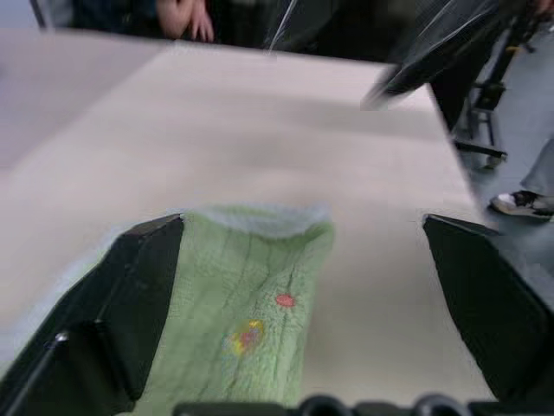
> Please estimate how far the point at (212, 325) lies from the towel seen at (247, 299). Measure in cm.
Roughly 2.4 centimeters.
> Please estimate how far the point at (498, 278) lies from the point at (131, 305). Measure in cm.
Roughly 7.4 centimeters.
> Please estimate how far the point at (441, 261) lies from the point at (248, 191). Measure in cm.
Roughly 20.2 centimeters.
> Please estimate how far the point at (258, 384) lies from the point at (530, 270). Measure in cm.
Roughly 11.5 centimeters.
